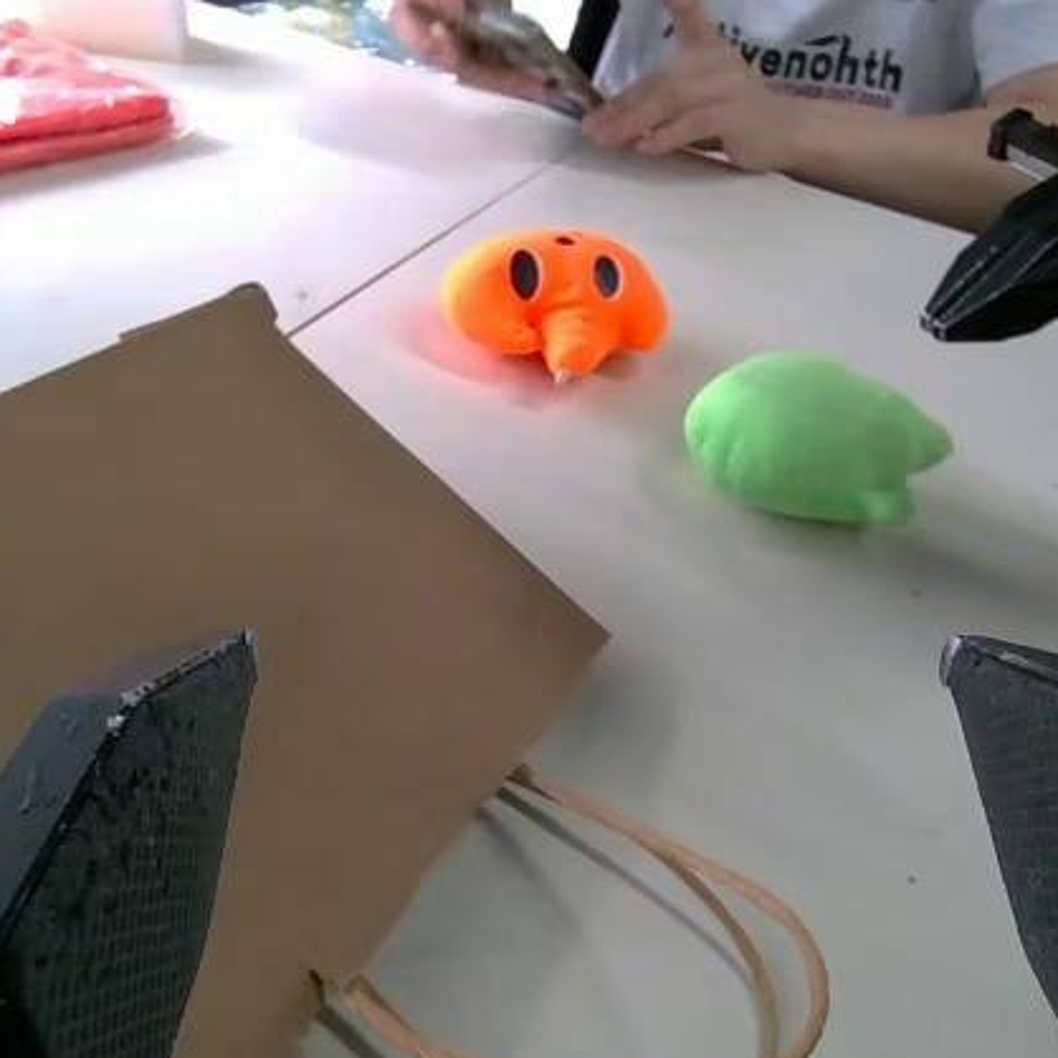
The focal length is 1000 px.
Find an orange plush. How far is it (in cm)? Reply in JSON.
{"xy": [553, 299], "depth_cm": 42.6}
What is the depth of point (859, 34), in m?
0.732
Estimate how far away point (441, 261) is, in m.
0.508
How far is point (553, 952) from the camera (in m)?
0.237
